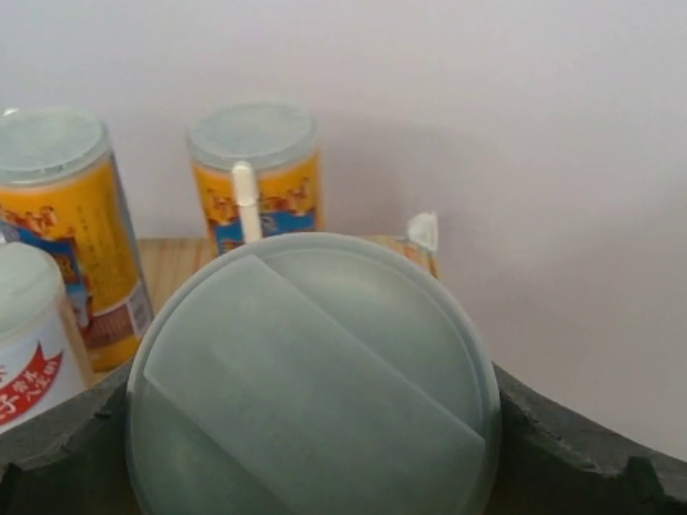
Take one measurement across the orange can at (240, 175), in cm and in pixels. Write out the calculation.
Actual size ≈ 6.0 cm
Opposite edges: (197, 186), (318, 158)
Size in pixels = √((318 − 197)² + (186 − 158)²) = 124 px
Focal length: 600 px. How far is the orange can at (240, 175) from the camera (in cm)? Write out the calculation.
Depth = focal length × actual size / size in pixels = 600 × 6.0 / 124 = 29.0 cm
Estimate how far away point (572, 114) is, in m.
0.448
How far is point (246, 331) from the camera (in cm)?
10.3
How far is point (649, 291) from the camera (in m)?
0.519
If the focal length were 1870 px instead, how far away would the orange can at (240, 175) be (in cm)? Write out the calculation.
Depth = focal length × actual size / size in pixels = 1870 × 6.0 / 124 = 90.5 cm
